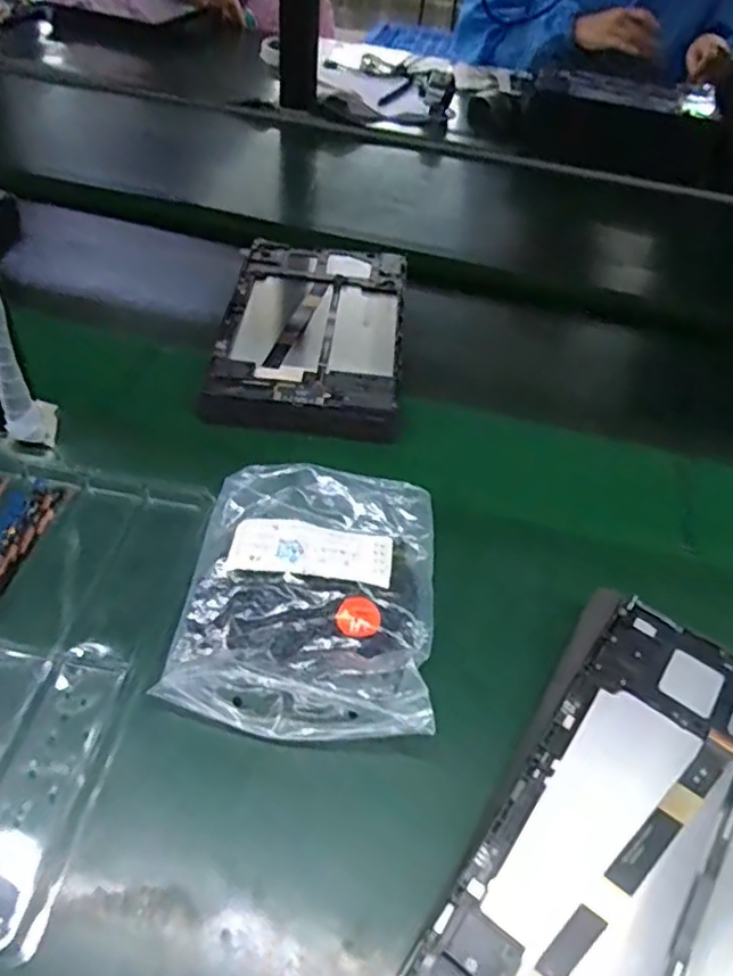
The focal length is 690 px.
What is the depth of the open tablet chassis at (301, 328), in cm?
59.4
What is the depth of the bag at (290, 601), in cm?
40.7
